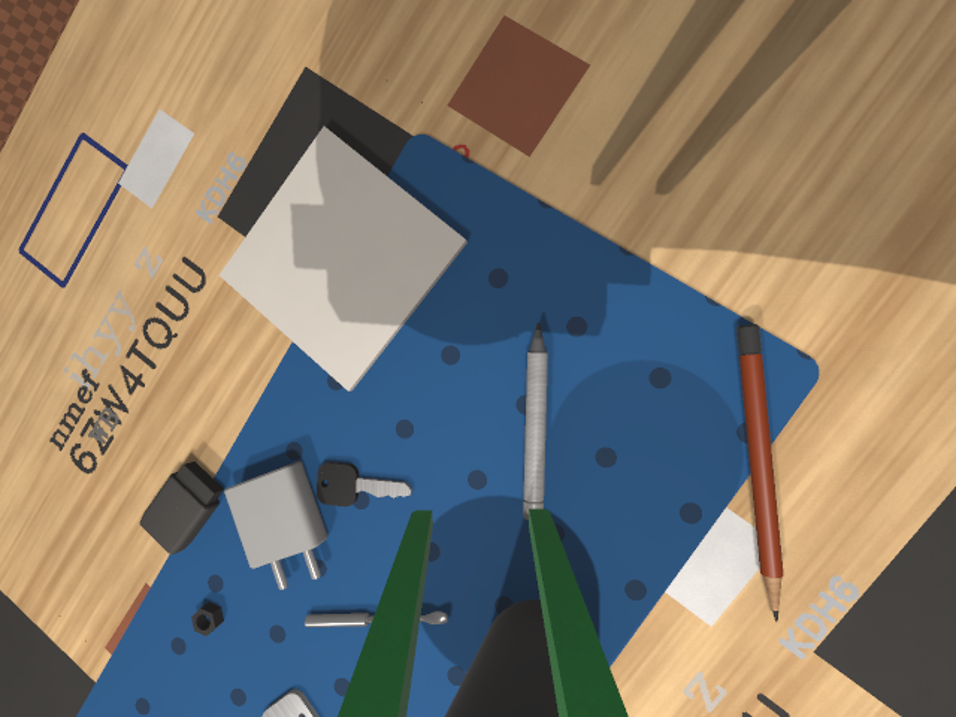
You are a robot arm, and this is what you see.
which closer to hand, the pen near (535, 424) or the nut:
the pen
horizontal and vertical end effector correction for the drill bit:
5.7 centimetres left / 11.6 centimetres down
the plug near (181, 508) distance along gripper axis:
10.8 centimetres
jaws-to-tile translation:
6.8 centimetres left / 5.2 centimetres up / 13.5 centimetres forward
